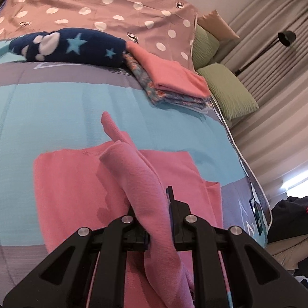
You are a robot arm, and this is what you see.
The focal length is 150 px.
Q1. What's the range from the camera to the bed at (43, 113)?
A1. Around 156 millimetres.

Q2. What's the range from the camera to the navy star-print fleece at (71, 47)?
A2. Around 227 millimetres.

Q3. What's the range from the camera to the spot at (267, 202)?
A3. Around 553 millimetres.

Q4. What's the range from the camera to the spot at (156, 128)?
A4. Around 258 millimetres.

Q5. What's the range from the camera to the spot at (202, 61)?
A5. Around 1034 millimetres.

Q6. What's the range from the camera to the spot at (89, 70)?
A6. Around 255 millimetres.

